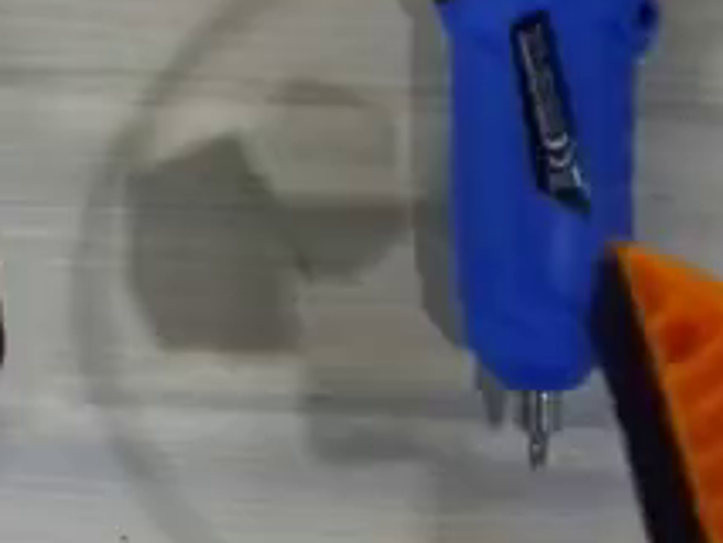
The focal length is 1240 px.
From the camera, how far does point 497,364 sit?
1.055 feet

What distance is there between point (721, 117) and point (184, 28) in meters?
0.15

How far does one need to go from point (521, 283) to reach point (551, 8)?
6.7 centimetres

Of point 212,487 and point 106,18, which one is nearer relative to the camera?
point 106,18

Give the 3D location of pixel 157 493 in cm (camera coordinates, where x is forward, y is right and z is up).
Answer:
(36.4, -6.0, -6.5)

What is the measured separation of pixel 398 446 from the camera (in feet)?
1.19

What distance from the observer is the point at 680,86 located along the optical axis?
345 millimetres

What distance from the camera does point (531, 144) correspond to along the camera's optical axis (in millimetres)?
303

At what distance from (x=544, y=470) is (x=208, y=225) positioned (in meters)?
0.12

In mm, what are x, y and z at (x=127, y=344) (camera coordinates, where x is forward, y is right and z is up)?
(355, -68, -21)

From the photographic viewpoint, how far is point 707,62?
0.34 metres

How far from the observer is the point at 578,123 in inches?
11.92

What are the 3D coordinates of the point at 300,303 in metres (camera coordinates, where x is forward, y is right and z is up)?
(0.354, -0.018, -0.009)

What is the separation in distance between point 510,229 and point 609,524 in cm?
10.9

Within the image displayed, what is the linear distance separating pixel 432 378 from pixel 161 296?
0.08 meters

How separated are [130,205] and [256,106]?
45 mm

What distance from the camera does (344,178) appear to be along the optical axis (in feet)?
1.14

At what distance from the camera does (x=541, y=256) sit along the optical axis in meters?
0.31

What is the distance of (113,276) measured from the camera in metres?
0.35
